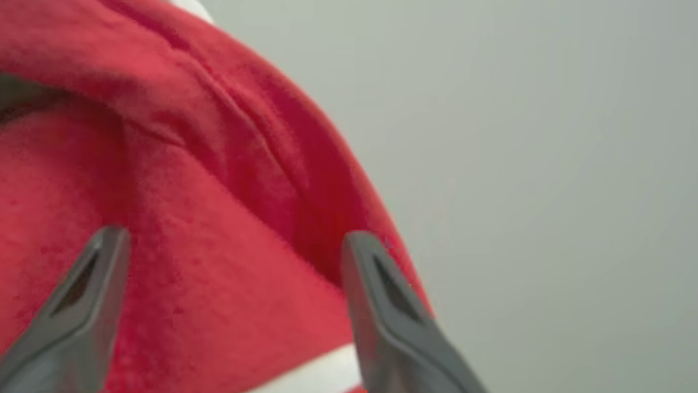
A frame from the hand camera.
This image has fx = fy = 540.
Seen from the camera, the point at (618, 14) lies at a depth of 0.52m.
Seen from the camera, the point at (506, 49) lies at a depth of 0.55m.
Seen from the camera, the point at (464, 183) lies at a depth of 0.59m.
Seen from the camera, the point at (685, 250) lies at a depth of 0.56m.
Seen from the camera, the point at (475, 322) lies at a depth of 0.62m.
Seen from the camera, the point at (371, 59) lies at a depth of 0.58m.
